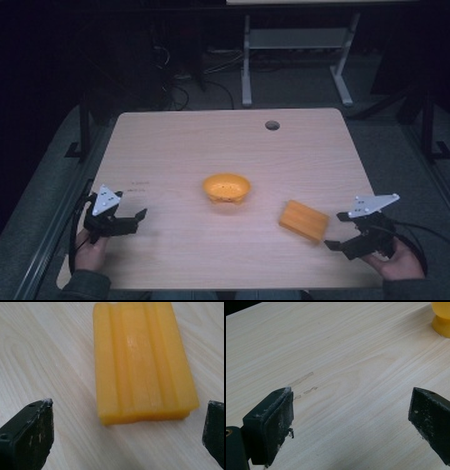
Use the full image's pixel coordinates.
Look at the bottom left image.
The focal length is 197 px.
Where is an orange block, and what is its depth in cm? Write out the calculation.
Pixel: (142, 358)
Edges: (95, 364), (185, 356)
Size in pixels = sqrt((185 - 95)^2 + (364 - 356)^2) = 90 px
True size ≈ 7.0 cm
Depth = focal length * true size / size in pixels = 197 * 7.0 / 90 = 15.3 cm
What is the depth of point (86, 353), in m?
0.192
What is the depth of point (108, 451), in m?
0.155
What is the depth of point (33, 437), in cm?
7.5
